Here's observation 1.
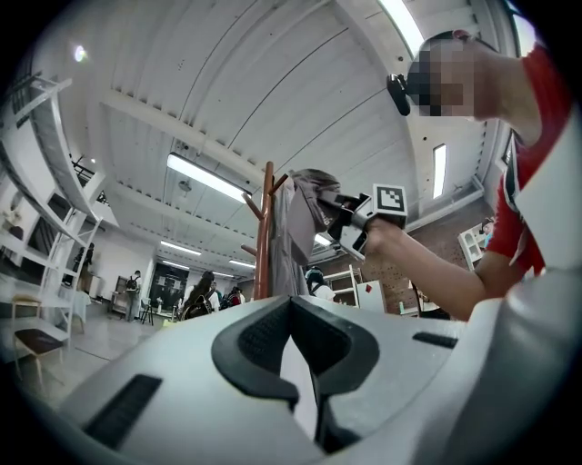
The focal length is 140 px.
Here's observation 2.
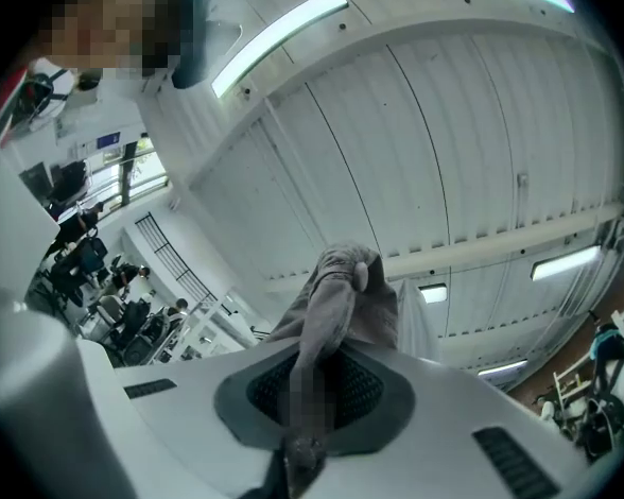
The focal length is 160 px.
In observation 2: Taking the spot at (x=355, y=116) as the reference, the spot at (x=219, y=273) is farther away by 6.3m.
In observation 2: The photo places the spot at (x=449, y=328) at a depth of 1.8m.
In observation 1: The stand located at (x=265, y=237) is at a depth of 0.4m.
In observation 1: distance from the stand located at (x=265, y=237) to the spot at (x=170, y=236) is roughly 4.7m
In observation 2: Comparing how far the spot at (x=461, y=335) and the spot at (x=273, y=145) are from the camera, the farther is the spot at (x=461, y=335).
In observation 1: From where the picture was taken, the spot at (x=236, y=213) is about 2.7m away.
